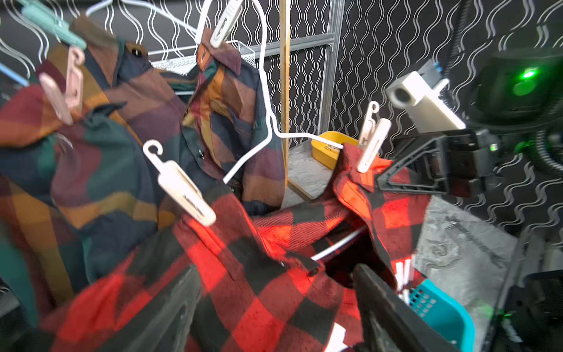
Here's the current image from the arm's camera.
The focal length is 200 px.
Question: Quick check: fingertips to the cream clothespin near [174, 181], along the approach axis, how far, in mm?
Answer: 61

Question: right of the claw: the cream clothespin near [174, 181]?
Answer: No.

